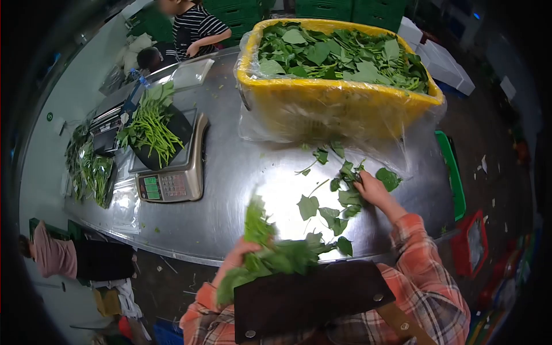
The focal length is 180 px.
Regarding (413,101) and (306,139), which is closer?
(413,101)

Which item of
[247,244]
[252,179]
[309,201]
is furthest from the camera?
[252,179]

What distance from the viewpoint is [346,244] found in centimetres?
48.9

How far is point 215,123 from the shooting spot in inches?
26.70

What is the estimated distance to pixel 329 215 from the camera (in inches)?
20.41

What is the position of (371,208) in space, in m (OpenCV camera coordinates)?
(0.299, 0.115, 0.517)

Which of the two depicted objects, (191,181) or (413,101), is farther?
(191,181)

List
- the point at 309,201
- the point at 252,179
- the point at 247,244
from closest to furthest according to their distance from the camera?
the point at 247,244 → the point at 309,201 → the point at 252,179

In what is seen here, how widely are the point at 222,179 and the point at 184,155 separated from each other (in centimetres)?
15.7

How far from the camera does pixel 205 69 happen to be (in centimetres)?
79.9

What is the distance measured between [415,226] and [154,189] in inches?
32.82

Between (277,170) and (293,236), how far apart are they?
0.221 meters

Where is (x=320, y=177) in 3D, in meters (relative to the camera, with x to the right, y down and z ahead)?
(0.136, 0.017, 0.582)

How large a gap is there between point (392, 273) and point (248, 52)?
22.90 inches

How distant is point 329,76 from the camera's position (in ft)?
1.301

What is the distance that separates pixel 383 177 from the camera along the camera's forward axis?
21.54 inches

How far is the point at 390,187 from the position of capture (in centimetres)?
53.8

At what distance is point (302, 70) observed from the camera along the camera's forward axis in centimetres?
38.4

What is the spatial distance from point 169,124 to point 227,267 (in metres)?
0.553

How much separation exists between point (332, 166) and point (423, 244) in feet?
1.296

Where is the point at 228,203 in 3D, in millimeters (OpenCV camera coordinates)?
(-171, 102, 568)

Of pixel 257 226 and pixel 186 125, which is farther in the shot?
pixel 186 125

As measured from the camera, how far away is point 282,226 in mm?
528
